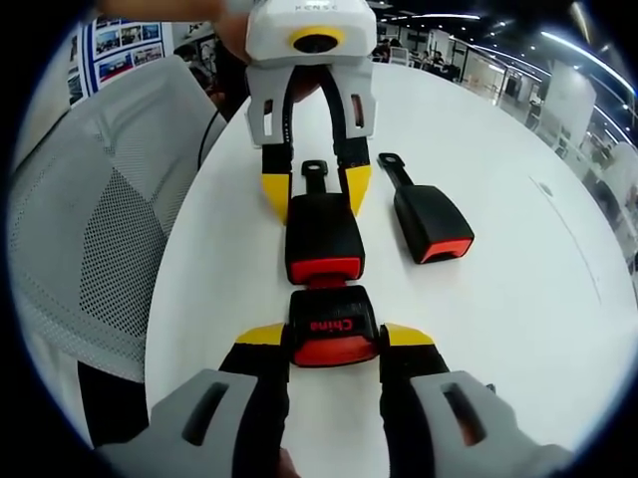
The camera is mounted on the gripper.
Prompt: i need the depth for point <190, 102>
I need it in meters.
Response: That's 0.248 meters.

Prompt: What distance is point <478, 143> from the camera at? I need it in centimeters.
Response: Around 29.8 centimeters.

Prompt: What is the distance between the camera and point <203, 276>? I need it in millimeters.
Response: About 151 millimeters.

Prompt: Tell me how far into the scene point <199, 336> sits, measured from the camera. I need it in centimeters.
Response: Depth: 12.0 centimeters.

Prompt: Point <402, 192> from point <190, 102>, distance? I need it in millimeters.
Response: My estimate is 360 millimeters.

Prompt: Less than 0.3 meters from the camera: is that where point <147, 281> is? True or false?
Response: True

